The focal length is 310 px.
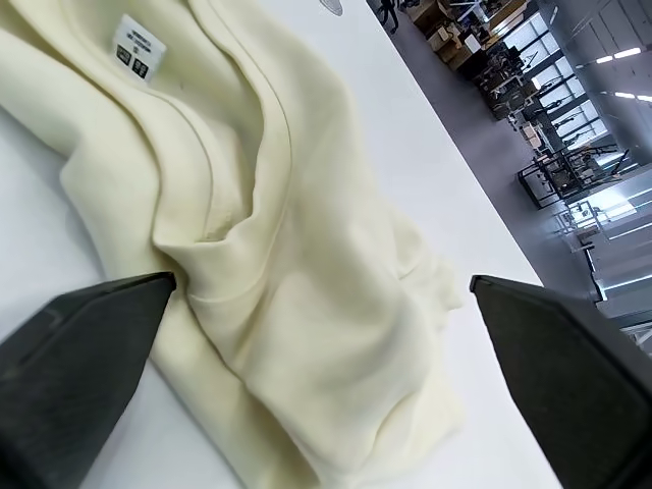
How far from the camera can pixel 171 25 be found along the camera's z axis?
104mm

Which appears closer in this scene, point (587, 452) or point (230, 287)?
point (587, 452)

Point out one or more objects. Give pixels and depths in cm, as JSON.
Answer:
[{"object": "wrinkled fabric", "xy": [295, 307], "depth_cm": 9.4}]

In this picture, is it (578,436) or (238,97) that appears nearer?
(578,436)

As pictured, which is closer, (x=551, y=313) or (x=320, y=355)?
(x=551, y=313)

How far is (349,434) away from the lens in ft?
0.295

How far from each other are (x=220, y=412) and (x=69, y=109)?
9.2 cm

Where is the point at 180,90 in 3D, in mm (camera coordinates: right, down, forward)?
(-53, -63, 114)

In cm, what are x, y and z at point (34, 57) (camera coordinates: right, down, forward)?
(-7.7, -5.4, 7.9)

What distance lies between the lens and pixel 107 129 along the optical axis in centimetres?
8.4

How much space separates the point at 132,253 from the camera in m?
0.087

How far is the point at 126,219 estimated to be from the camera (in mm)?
85

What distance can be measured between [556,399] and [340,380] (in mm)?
50

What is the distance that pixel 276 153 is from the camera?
0.372ft

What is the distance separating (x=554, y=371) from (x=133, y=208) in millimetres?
109

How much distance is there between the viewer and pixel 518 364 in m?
0.077

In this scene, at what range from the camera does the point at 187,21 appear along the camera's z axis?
4.13 inches

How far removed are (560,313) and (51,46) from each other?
0.486 feet
